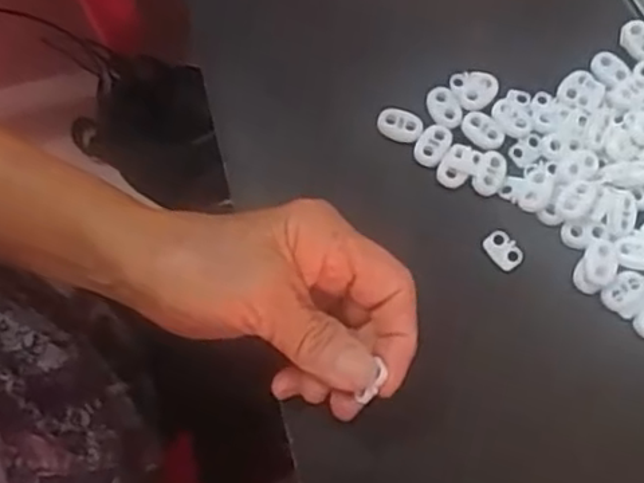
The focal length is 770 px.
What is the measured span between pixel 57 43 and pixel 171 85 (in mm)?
209

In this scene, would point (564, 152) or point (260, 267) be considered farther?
point (564, 152)

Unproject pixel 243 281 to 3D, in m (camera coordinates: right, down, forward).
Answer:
(-0.030, 0.015, 0.292)

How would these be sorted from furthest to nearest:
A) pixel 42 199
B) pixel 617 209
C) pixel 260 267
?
pixel 617 209
pixel 42 199
pixel 260 267

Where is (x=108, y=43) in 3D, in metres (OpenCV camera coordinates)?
(-0.320, -0.296, 1.159)

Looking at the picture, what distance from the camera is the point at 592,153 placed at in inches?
14.74

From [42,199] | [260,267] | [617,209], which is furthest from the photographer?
[617,209]

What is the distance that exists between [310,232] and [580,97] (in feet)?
0.57

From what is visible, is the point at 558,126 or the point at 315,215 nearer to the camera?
the point at 315,215

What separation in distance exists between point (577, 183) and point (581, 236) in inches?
1.01

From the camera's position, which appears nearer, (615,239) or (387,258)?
(387,258)

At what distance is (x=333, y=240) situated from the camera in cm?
29.9

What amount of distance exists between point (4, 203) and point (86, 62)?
0.94 m

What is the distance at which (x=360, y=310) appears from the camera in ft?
1.05

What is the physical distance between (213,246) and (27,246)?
0.10 m

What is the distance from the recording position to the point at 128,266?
1.017 feet

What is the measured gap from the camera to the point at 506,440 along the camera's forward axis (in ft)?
1.32

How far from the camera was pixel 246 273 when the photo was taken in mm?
293

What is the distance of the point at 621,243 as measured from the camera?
0.36 meters

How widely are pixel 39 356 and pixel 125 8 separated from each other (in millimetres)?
812

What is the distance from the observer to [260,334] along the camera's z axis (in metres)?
0.30

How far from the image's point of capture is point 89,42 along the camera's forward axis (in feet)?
3.86

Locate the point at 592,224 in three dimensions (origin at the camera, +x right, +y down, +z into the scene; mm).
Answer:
(128, -8, 365)
